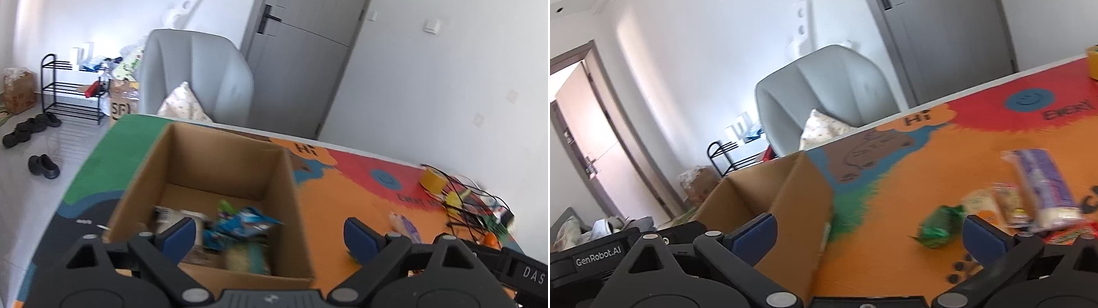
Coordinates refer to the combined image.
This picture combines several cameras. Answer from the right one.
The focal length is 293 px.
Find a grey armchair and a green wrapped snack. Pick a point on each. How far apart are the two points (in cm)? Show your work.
Grey armchair: at (825, 88), depth ≈ 103.8 cm
Green wrapped snack: at (938, 225), depth ≈ 26.9 cm
Gap across the image ≈ 36.3 cm
Depth gap = 103.8 − 26.9 = 76.9 cm
Total distance = √(gap across the image² + depth gap²) = √(36.3² + 76.9²) = 85.0 cm
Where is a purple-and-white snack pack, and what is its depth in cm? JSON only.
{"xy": [1043, 186], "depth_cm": 24.9}
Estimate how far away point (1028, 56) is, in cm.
161.6
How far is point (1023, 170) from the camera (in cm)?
28.6
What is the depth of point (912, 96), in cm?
205.6
